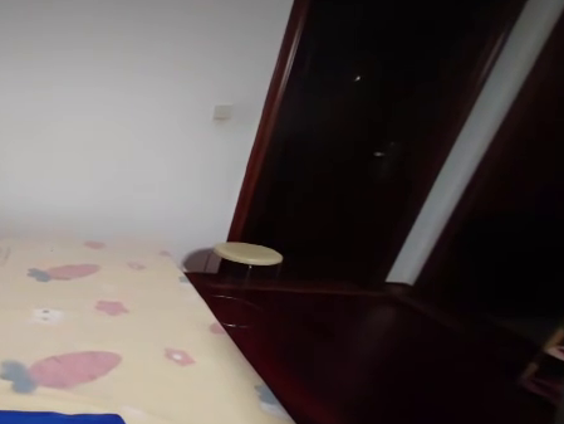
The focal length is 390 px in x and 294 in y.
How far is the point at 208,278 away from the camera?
2657 millimetres

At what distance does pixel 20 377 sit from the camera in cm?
68.6

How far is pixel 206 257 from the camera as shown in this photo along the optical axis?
7.391 feet

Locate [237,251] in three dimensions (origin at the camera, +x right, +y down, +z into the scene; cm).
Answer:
(-16.7, 25.4, 216.6)

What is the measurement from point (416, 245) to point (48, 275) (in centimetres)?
261.5

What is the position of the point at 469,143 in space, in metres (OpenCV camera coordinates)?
(0.843, -0.468, 3.024)

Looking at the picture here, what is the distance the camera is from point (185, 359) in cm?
95.4

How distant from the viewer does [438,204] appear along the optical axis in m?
3.26

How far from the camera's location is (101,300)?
1.14 meters

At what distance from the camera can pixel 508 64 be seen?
2729 mm

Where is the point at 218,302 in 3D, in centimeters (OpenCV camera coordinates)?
(-28.0, 67.9, 243.3)

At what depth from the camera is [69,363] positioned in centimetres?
78.7

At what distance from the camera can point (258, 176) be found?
2378mm

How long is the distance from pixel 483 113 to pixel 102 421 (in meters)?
2.78
